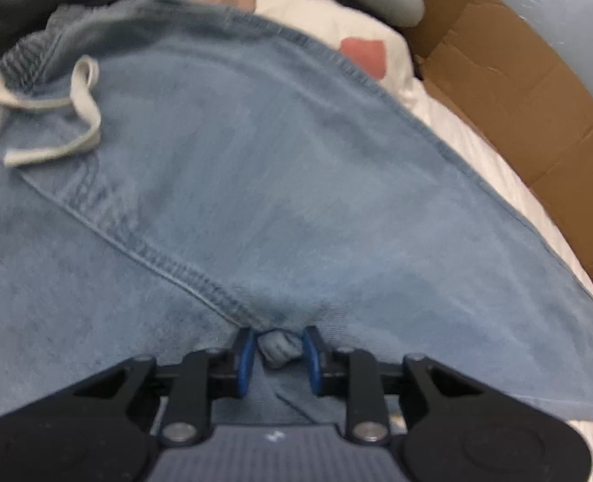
Q: How far back from the lens is the spot at pixel (456,409)?
A: approx. 0.061 m
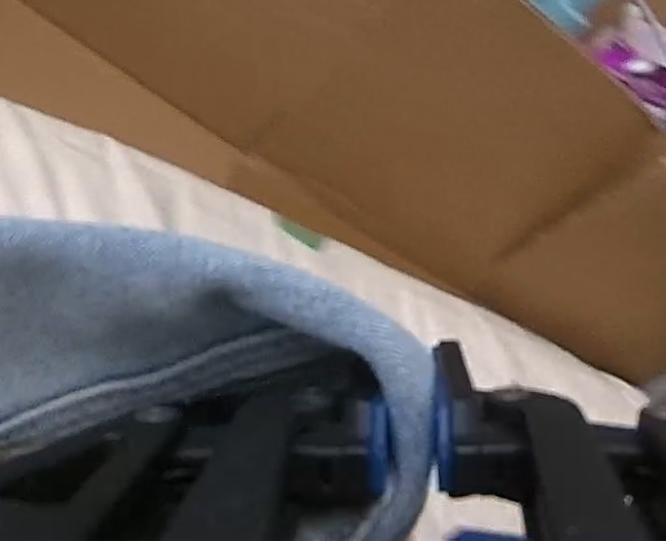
Q: How far back from the lens is the spot at pixel (197,339)?
A: approx. 0.131 m
